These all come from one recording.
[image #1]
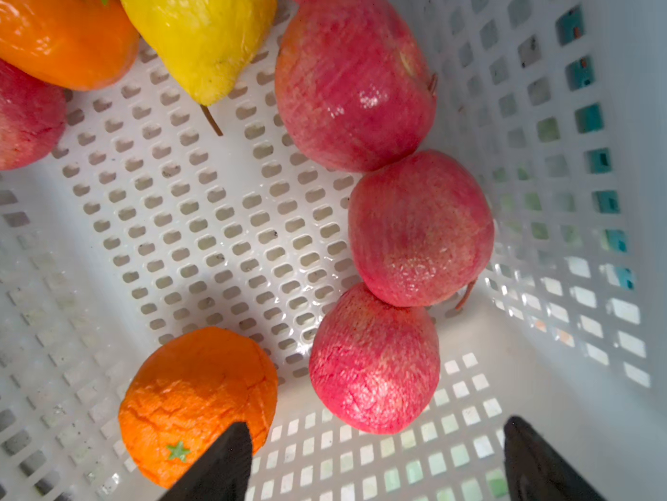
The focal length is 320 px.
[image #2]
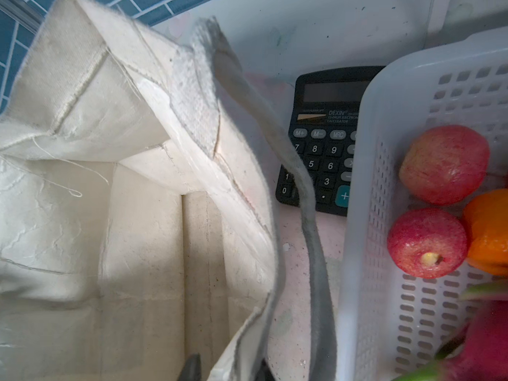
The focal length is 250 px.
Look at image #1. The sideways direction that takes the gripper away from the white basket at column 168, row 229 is right.
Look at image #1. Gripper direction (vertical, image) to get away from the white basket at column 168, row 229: down.
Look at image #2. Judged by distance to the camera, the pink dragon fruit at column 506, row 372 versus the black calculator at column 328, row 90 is closer.
